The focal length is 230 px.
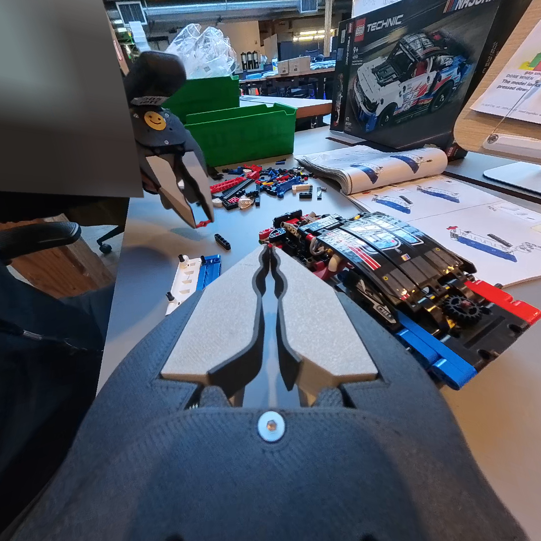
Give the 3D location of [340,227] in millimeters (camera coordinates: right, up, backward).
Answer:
(63, 39, -205)

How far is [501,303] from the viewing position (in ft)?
0.51

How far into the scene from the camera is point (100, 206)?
3.773 ft

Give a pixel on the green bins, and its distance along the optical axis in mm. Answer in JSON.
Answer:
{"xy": [240, 132], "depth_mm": 558}

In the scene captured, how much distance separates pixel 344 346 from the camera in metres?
0.07

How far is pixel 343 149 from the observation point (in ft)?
1.98

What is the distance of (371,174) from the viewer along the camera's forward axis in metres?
0.39

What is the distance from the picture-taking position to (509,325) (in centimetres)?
14.2

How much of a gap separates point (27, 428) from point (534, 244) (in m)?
0.54

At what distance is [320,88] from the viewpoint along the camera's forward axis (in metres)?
2.89

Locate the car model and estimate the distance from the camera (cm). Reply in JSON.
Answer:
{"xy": [380, 263], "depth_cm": 16.6}

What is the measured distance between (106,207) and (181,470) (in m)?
1.44

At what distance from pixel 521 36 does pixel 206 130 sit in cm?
55.0

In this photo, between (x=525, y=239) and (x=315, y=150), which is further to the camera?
(x=315, y=150)

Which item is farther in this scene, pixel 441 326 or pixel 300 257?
pixel 300 257

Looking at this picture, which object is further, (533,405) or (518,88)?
(518,88)

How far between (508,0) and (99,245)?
2055 millimetres

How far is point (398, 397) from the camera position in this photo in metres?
0.06

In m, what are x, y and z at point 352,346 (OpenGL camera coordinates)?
(0.026, -0.024, -0.073)
